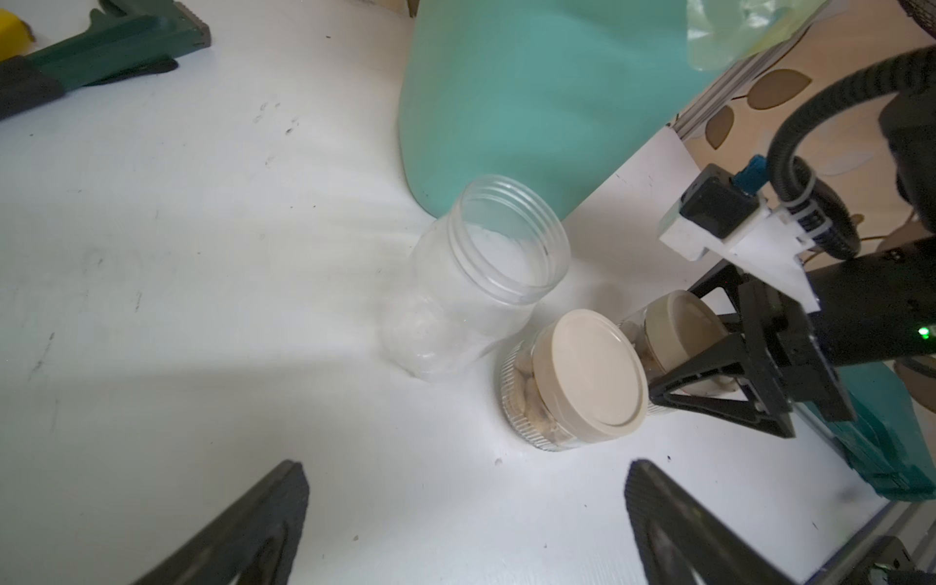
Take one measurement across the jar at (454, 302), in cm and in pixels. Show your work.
Real size ≈ 13.5 cm
Opposite edges: (403, 367), (539, 198)
Apparent size = √((539 − 403)² + (367 − 198)²) = 217 px
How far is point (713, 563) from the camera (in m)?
0.06
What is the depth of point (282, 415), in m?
0.19
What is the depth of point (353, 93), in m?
0.34
